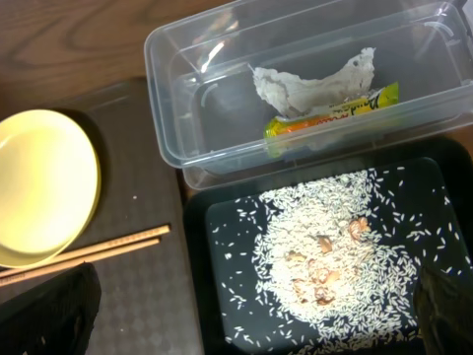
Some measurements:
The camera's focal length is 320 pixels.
**Question:** How far is the black tray located at (446,156) from the end of the gripper fingers?
[1] 7.8 inches
[2] 16.8 inches
[3] 11.4 inches
**Answer:** 3

